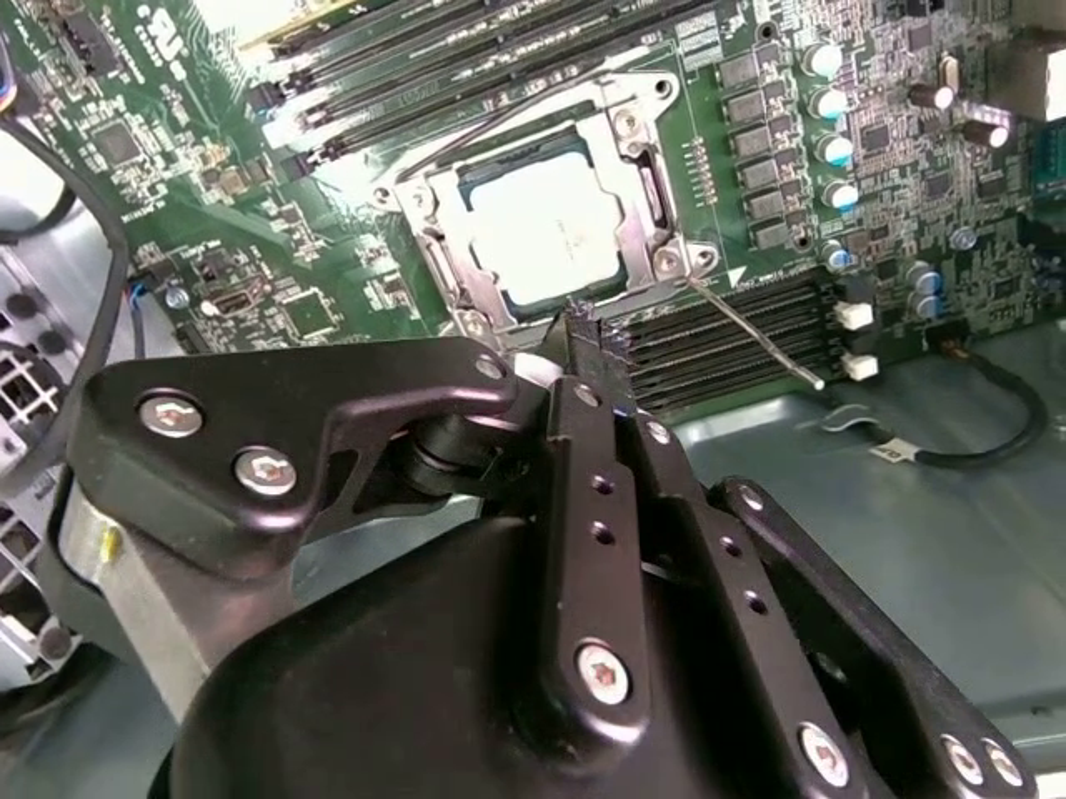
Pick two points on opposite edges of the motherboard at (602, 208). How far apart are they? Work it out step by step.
Physical span ≈ 30.0 cm
Edge pixels: (119, 208), (1031, 208)
Span in the image = 1031 − 119 = 912 px
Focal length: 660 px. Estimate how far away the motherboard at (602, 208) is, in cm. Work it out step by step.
Depth = focal length × physical span ÷ span in the image = 660 × 30.0 ÷ 912 = 21.7 cm
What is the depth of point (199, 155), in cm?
21.2
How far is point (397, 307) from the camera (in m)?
0.236
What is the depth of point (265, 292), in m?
0.235
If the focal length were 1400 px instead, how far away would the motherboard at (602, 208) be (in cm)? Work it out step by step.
Depth = focal length × physical span ÷ span in the image = 1400 × 30.0 ÷ 912 = 46.1 cm
